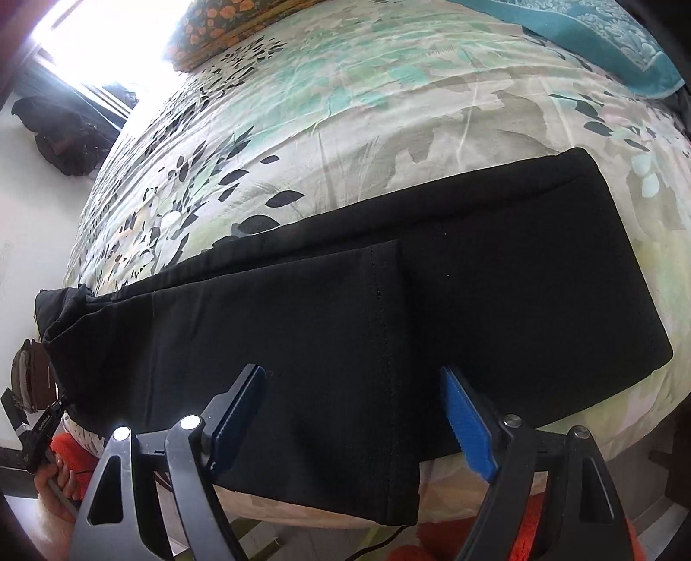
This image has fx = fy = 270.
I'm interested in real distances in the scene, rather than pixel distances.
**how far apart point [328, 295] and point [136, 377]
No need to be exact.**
0.21 meters

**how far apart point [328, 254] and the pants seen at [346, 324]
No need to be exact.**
0.04 meters

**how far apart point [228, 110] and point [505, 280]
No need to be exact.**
0.43 meters

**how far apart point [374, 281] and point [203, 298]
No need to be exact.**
0.13 meters

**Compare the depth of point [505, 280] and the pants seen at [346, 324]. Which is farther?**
the pants seen at [346, 324]

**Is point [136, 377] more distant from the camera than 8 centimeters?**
yes

